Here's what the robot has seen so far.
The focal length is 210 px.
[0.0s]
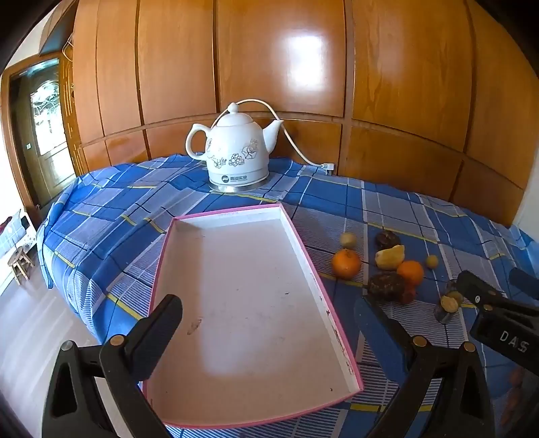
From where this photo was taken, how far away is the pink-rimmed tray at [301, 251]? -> About 10 in
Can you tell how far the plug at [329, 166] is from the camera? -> About 21 in
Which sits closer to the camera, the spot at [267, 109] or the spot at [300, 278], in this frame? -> The spot at [300, 278]
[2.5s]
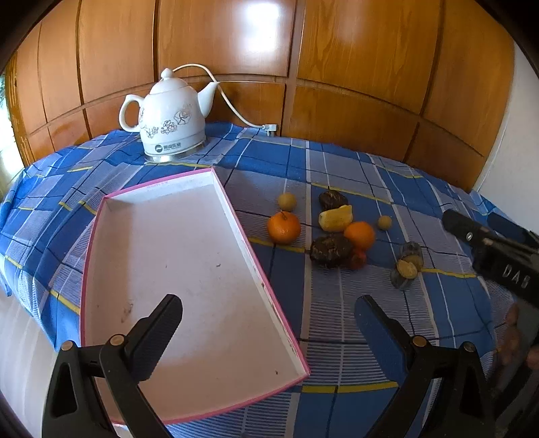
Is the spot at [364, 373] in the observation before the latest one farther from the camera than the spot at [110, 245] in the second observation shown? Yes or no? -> No
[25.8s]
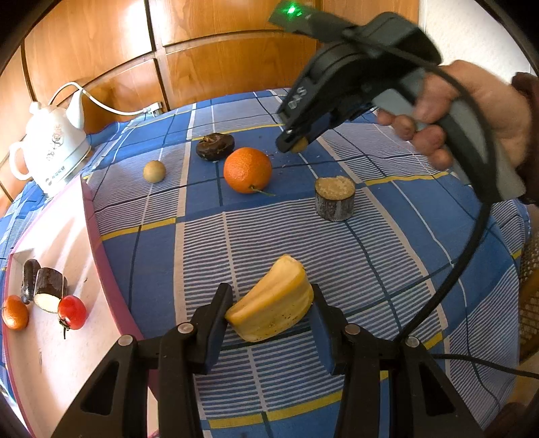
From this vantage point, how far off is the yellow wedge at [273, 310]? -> About 4 in
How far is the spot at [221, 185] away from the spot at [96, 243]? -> About 5 in
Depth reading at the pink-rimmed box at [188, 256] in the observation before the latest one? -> About 9 in
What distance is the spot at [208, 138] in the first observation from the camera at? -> About 17 in
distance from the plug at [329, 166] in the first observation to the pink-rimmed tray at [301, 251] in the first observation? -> About 14 in
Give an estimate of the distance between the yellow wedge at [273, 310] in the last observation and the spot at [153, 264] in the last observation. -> About 4 in
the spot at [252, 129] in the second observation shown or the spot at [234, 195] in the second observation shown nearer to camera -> The spot at [234, 195] in the second observation shown
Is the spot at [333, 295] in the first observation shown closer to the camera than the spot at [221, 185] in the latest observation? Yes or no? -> No
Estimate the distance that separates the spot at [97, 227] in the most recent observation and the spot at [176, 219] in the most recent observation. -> About 4 in
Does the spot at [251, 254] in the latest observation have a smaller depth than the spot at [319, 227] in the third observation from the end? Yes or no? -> Yes
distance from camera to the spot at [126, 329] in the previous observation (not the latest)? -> About 6 in
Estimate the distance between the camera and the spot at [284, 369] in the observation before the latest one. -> About 6 in
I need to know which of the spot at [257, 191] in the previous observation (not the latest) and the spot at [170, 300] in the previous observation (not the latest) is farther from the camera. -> The spot at [257, 191] in the previous observation (not the latest)
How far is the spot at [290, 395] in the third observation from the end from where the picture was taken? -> About 6 in
